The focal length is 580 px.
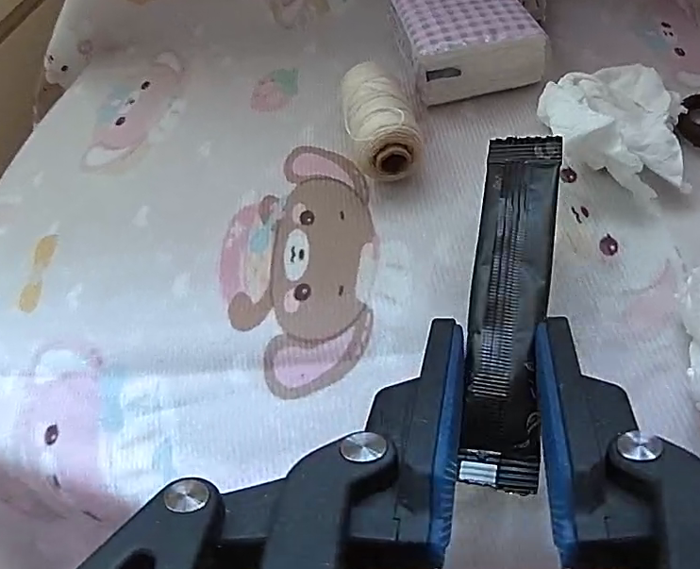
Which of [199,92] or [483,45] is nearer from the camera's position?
[483,45]

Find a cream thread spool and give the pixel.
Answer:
(379, 123)

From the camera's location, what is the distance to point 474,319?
0.433 ft

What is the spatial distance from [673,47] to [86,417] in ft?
0.939

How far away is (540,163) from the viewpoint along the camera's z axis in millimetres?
149

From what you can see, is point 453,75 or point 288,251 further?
point 453,75

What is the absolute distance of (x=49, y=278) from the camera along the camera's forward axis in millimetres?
196

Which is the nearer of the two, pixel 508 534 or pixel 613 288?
pixel 508 534

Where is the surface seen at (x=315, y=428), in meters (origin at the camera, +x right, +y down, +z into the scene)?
(-0.010, 0.038, 0.150)

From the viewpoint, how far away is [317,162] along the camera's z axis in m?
0.211

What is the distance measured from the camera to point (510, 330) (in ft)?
0.414

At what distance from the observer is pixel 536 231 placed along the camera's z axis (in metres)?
0.139

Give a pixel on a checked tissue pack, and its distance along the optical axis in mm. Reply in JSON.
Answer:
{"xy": [464, 33], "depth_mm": 202}

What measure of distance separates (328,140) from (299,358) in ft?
0.306

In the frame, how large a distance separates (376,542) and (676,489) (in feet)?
0.136

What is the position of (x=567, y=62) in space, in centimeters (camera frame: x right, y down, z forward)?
(9.4, -9.8, 22.9)

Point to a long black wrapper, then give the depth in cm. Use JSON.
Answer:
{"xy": [515, 255], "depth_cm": 13.8}

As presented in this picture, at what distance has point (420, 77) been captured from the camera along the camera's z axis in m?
0.210

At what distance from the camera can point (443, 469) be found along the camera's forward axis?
82 mm

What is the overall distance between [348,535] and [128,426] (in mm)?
106

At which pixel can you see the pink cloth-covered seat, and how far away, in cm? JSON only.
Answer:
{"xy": [139, 274], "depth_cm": 19.1}
